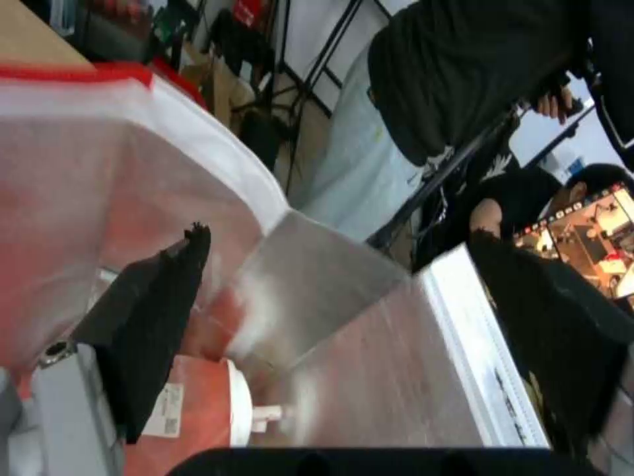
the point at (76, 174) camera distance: 17 centimeters
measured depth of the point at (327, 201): 101 centimeters
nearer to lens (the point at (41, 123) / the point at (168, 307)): the point at (168, 307)
